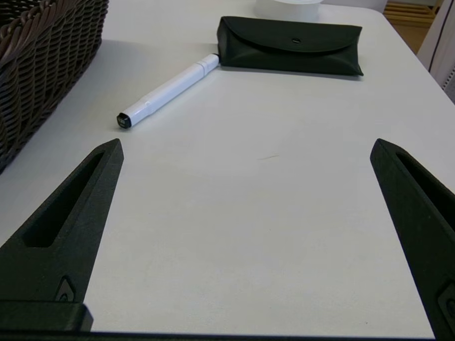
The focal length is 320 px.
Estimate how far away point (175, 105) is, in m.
0.348
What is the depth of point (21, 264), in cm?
7.4
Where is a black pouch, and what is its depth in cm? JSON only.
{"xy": [260, 43], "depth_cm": 40.4}
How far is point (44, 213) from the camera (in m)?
0.088
